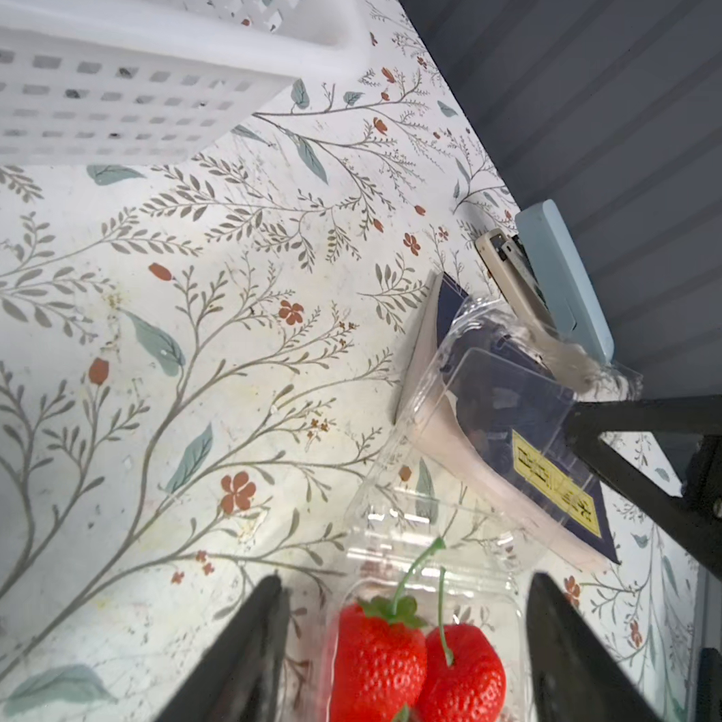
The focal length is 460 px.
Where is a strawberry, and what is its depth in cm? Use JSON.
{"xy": [383, 645], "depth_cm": 17.6}
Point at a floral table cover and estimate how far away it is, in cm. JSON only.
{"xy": [82, 368], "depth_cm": 16.9}
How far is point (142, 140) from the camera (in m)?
0.189
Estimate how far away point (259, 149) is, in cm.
27.3
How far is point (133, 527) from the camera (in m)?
0.161
